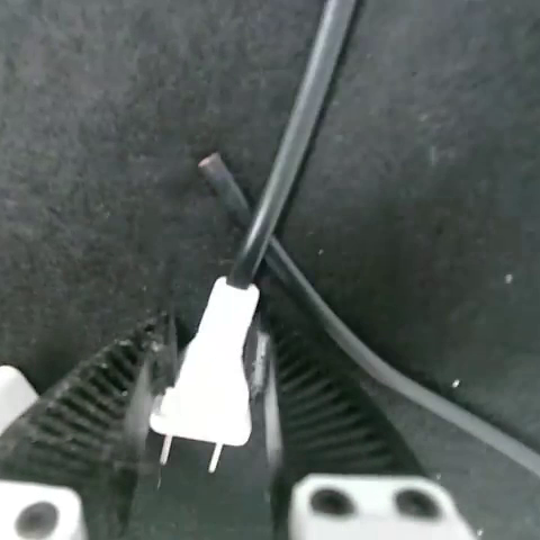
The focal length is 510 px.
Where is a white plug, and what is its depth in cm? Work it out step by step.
Pixel: (207, 410)
Endpoints: (198, 440), (225, 278)
Size in the image = √((225 − 198)² + (440 − 278)²) = 164 px
Real size ≈ 3.6 cm
Distance from the camera = focal length × real size / size in the image = 510 × 3.6 / 164 = 11.2 cm
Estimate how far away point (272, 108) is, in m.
0.092
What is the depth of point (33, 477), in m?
0.080
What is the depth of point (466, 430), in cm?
12.9
